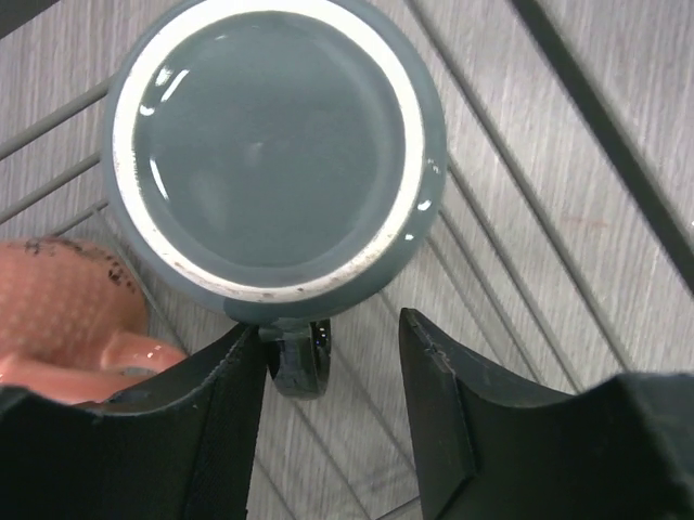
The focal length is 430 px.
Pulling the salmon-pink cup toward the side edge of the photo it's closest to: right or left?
left
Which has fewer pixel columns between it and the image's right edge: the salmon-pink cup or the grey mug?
the grey mug
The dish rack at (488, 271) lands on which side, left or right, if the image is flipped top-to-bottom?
right
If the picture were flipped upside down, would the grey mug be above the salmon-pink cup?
no
